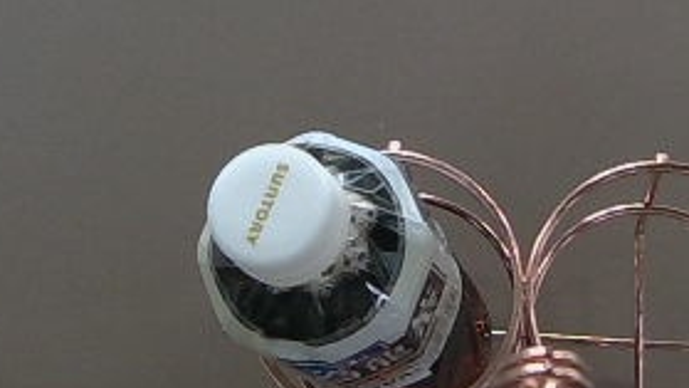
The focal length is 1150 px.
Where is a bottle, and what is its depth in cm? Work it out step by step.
Location: (379, 347)
Opposite edges: (243, 344), (432, 223)
Size in the image = √((432 − 243)² + (344 − 223)²) = 224 px
Real size ≈ 6.3 cm
Depth = focal length × real size / size in the image = 1150 × 6.3 / 224 = 32.3 cm
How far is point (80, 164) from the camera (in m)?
0.502
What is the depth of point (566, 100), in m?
0.525
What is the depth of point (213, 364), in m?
0.475
